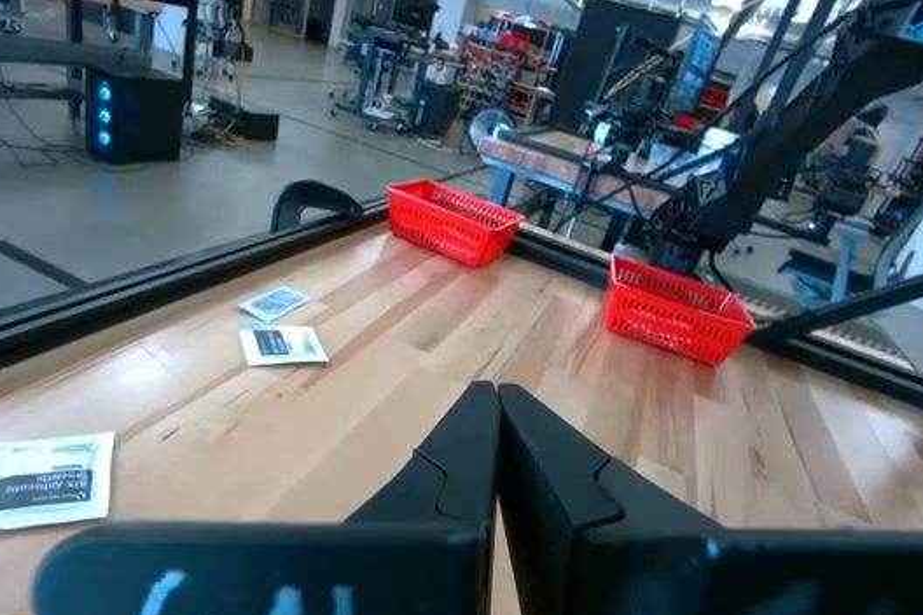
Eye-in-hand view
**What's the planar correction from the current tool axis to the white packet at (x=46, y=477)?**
It's 0.200 m to the left and 0.104 m down in the gripper's frame.

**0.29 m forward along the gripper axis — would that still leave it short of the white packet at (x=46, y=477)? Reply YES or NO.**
NO.

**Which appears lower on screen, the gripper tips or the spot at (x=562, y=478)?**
In the image, the spot at (x=562, y=478) appears lower than the gripper tips.

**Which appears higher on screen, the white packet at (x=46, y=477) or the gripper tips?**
The gripper tips are higher in the image.

